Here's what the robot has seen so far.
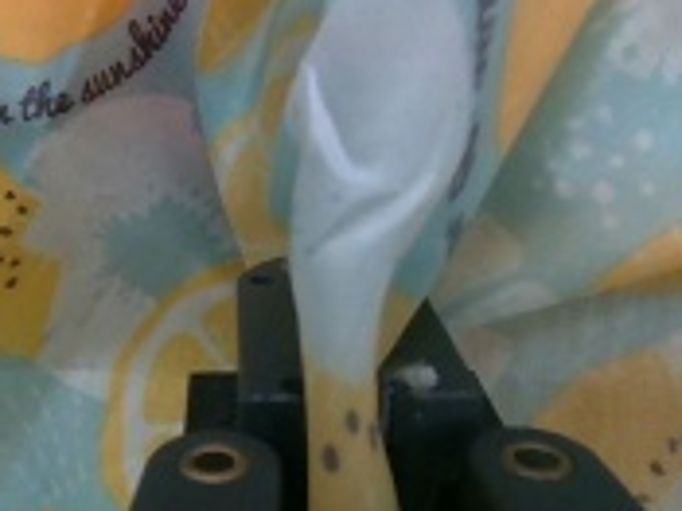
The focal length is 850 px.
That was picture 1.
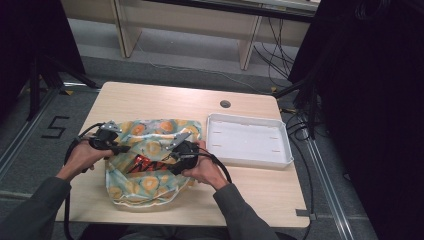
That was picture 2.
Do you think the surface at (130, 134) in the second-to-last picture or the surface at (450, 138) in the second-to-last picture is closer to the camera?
The surface at (450, 138) in the second-to-last picture.
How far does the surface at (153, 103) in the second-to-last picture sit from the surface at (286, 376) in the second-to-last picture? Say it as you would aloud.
Eight centimetres.
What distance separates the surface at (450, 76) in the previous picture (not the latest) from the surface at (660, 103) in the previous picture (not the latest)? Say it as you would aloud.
Five centimetres.
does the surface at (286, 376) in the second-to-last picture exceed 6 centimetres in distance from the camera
Yes.
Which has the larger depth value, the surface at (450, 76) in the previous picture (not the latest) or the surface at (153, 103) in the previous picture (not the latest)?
The surface at (153, 103) in the previous picture (not the latest).
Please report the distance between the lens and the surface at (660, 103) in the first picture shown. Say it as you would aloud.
Thirteen centimetres.
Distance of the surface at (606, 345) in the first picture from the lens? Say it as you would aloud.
Thirteen centimetres.
